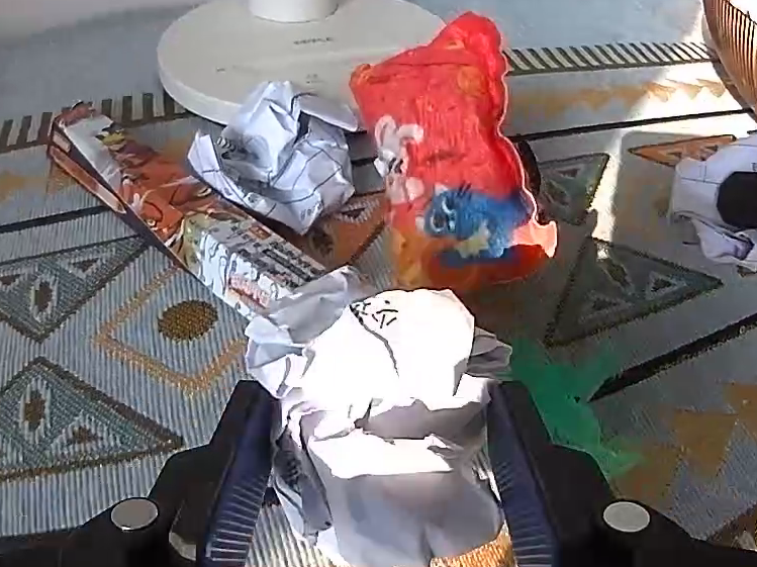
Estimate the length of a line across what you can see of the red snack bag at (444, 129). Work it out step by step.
Physical size ≈ 7.6 cm
Edge pixels: (423, 45), (484, 285)
Size in the image = √((484 - 423)² + (285 - 45)²) = 248 px
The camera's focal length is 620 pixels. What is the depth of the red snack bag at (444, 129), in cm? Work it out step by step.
Distance = focal length × physical size / size in the image = 620 × 7.6 / 248 = 19.0 cm
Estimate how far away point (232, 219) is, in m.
0.193
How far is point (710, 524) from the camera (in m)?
0.139
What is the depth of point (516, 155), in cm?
17.6
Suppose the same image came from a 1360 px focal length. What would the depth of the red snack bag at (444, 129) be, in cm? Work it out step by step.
Distance = focal length × physical size / size in the image = 1360 × 7.6 / 248 = 41.7 cm
